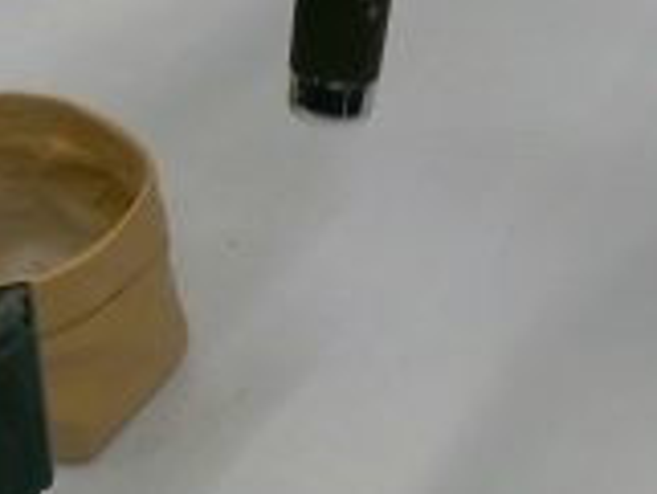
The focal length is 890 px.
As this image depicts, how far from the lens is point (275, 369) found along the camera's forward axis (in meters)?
0.280

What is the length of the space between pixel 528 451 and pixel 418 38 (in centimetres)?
22.4

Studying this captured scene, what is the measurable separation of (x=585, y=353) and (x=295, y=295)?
0.322ft

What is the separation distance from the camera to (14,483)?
8.0 cm

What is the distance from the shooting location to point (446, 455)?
257 millimetres

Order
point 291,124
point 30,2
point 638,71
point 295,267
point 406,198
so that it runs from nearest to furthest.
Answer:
1. point 295,267
2. point 406,198
3. point 291,124
4. point 638,71
5. point 30,2

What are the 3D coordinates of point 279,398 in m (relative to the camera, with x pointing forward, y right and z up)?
(0.272, -0.014, -0.046)

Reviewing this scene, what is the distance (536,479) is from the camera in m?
0.252

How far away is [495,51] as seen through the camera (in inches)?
16.12

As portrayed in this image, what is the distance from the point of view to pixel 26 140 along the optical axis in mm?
256

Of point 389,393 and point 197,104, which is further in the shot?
point 197,104

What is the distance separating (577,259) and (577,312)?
26 mm

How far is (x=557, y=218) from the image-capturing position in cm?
32.9

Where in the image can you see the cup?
(14, 259)

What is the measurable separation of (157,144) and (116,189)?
0.355ft

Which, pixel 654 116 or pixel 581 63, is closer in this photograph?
pixel 654 116

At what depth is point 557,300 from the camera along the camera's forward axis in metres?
0.301

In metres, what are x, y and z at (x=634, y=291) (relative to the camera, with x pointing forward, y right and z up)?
(0.304, 0.108, -0.016)
